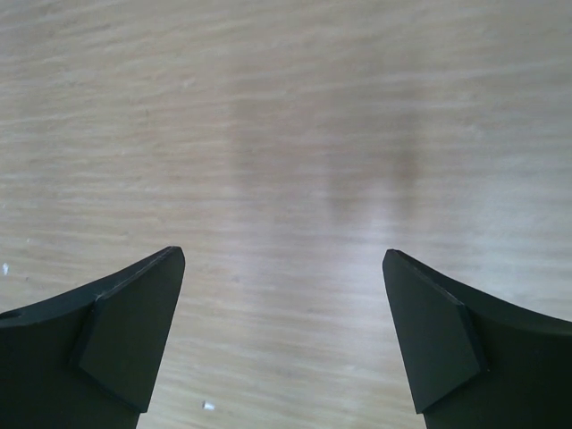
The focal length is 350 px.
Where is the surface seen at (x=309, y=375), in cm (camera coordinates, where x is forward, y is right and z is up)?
(33.3, 2.1, -15.5)

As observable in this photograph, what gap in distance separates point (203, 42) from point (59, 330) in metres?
0.315

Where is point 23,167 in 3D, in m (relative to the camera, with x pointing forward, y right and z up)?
(0.439, -0.334, 0.059)

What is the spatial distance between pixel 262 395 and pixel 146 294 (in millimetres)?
293

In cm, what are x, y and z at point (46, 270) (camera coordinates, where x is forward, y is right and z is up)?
(45.1, -31.4, -7.3)

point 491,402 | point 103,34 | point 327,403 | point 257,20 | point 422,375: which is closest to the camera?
point 491,402

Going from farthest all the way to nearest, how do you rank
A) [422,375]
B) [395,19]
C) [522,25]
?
[395,19] > [522,25] > [422,375]

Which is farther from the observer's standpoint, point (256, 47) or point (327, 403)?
point (327, 403)

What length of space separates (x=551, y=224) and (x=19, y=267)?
59.9 centimetres

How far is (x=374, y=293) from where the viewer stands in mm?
299

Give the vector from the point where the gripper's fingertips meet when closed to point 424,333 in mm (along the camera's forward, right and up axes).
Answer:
(-43, 45, -19)

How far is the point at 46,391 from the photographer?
2.67 inches

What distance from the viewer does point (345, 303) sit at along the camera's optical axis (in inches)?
12.20

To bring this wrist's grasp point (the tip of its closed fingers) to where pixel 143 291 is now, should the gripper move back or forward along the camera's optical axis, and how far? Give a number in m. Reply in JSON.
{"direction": "back", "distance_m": 0.040}

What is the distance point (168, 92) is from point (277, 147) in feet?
0.425

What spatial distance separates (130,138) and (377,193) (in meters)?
0.262

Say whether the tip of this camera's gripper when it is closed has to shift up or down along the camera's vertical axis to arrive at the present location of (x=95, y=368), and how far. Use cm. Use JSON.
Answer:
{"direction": "down", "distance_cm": 1.9}

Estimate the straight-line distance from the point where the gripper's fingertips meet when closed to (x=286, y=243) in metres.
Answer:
0.173

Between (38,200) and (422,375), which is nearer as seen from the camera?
(422,375)

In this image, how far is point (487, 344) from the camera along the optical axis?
0.073 metres

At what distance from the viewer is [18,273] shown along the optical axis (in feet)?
1.550

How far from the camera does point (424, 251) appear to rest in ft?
0.918

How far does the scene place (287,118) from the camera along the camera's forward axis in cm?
30.5

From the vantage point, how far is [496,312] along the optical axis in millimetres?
80

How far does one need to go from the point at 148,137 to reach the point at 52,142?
147 millimetres

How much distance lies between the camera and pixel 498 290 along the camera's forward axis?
265 mm

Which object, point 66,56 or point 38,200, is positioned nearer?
point 66,56
